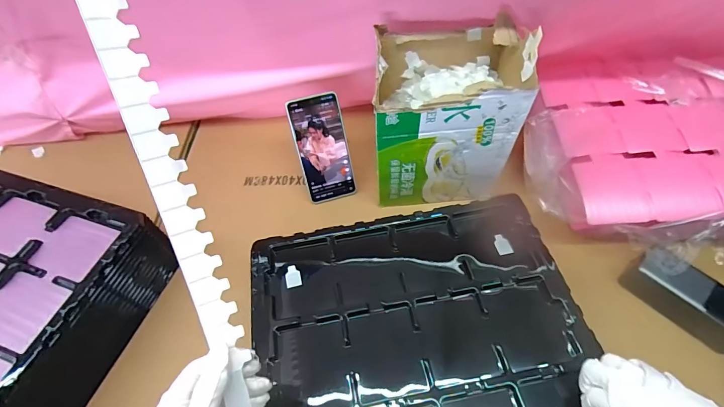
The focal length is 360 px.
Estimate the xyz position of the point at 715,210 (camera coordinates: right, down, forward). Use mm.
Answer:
(441, 9, 446)

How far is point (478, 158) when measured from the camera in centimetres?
49.7

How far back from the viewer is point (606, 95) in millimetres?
563

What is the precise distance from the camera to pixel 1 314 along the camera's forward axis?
414mm

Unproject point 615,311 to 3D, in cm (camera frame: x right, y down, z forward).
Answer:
(34.8, 14.9, 49.1)

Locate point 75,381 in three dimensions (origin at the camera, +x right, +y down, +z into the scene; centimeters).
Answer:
(-34.0, 21.1, 42.5)

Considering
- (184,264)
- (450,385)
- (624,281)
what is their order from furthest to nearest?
(624,281) > (450,385) > (184,264)

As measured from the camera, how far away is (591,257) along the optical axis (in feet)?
1.706

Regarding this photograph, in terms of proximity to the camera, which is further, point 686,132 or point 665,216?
point 686,132

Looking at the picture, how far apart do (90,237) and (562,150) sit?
0.649 m

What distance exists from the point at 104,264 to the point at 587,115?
26.94 inches

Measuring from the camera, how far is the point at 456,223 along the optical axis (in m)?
0.490

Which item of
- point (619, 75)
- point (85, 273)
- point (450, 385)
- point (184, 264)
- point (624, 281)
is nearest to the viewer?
point (184, 264)

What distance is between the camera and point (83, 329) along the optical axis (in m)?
0.418

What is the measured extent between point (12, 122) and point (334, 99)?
625mm

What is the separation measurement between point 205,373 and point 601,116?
0.600 metres

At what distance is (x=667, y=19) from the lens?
1.931 ft

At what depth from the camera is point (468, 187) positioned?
56.9cm

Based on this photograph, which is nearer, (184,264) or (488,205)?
(184,264)

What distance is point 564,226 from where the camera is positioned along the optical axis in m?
0.541

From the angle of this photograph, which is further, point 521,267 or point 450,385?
point 521,267

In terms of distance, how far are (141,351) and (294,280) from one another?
24.4 cm

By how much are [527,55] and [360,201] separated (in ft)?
1.049
